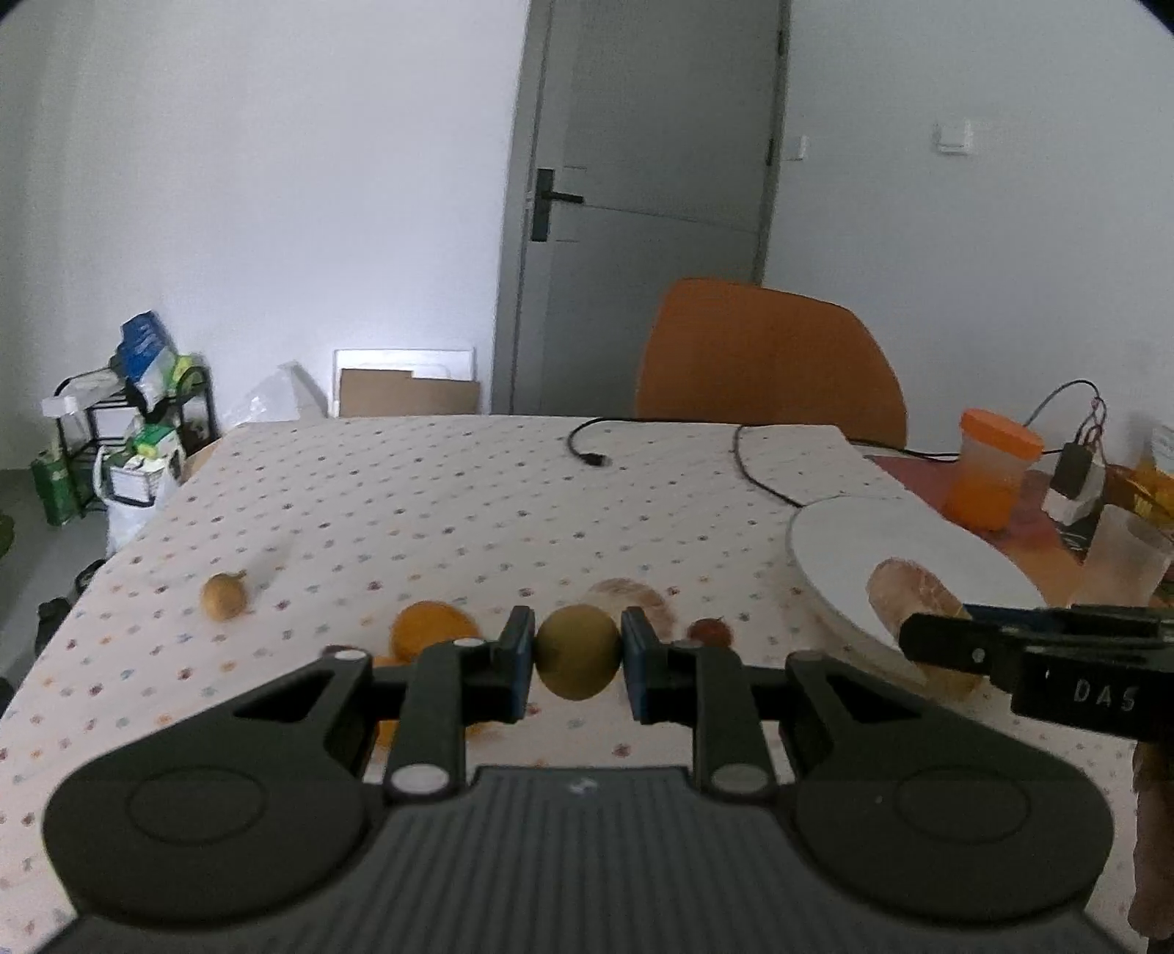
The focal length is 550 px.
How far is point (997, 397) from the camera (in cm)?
84.6
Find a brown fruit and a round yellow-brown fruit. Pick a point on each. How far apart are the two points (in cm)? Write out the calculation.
Brown fruit: at (221, 597), depth ≈ 24.4 cm
Round yellow-brown fruit: at (577, 643), depth ≈ 13.9 cm
Offset across the image ≈ 19.5 cm
Depth offset = 24.4 − 13.9 = 10.5 cm
Total distance = √(offset across the image² + depth offset²) = √(19.5² + 10.5²) = 22.1 cm
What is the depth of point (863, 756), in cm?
6.0
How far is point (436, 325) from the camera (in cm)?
164.4
